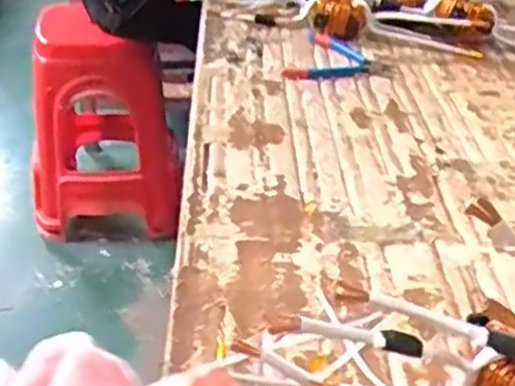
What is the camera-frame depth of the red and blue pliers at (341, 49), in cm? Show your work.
Opposite edges: (282, 69), (389, 69)
Real size across the view ≈ 14.0 cm
Size in pixels = 389 − 282 = 107 px
Focal length ≈ 740 px
Distance = focal length × real size / size in pixels = 740 × 14.0 / 107 = 96.8 cm
